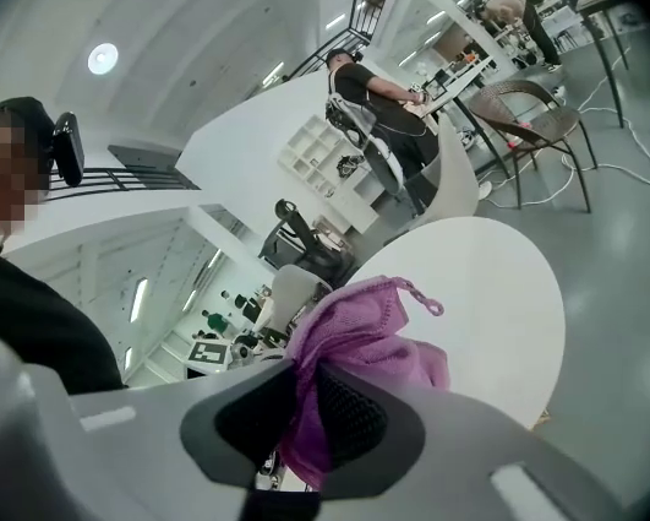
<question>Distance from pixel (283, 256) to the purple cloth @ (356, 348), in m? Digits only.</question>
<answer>2.473</answer>
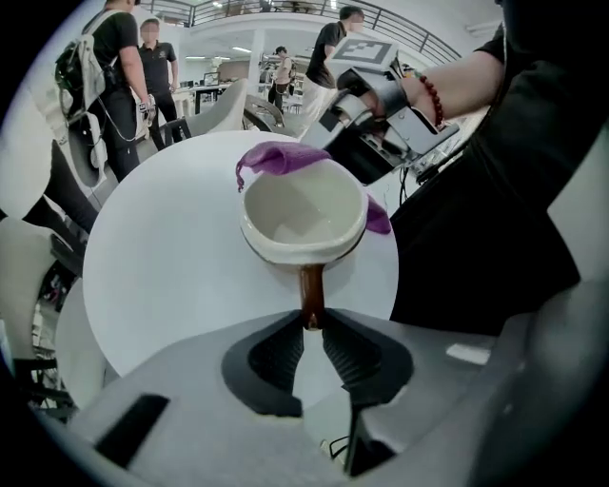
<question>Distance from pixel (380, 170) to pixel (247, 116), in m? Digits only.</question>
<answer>1.259</answer>
